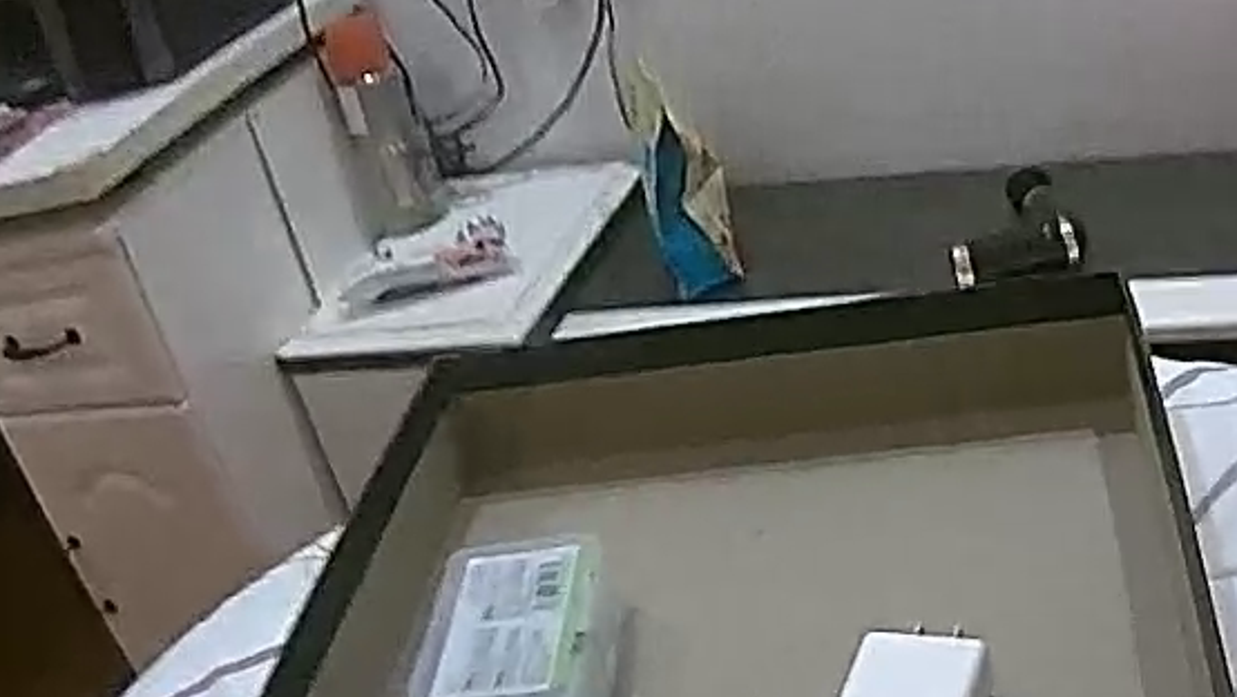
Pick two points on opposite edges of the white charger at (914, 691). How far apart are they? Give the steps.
Real size: about 4.2 cm
Edges: (840, 691), (988, 691)
Size in pixels = 988 - 840 = 148 px
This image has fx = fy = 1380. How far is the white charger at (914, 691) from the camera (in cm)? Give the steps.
Depth = focal length * real size / size in pixels = 1380 * 4.2 / 148 = 39.2 cm
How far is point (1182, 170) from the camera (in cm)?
139.7
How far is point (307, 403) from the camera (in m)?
1.410
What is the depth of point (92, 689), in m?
1.660
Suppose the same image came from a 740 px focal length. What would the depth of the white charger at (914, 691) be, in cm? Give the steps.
Depth = focal length * real size / size in pixels = 740 * 4.2 / 148 = 21.0 cm
